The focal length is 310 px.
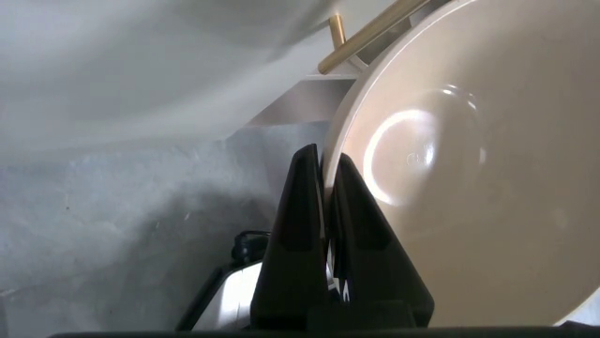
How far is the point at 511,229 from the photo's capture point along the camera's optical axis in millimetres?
167

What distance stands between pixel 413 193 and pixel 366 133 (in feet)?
0.161

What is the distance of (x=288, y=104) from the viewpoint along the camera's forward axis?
0.701 m

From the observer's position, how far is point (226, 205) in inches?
30.11

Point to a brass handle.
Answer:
(362, 42)

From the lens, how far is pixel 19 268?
22.56 inches

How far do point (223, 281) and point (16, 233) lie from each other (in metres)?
0.418

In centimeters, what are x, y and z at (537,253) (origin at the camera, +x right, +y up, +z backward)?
(12.4, -4.2, -16.0)

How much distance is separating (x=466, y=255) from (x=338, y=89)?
2.140ft

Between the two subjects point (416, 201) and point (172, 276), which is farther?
point (172, 276)

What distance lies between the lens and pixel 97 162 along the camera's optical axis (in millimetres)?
640

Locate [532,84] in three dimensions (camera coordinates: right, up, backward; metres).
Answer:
(0.115, 0.044, -0.152)

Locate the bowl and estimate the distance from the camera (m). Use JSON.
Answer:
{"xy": [470, 169], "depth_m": 0.172}

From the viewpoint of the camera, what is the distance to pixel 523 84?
0.153 metres

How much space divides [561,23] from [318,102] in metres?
0.620

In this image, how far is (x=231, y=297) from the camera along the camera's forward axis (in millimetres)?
516

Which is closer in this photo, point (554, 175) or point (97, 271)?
point (554, 175)

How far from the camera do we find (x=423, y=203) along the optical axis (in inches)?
6.89
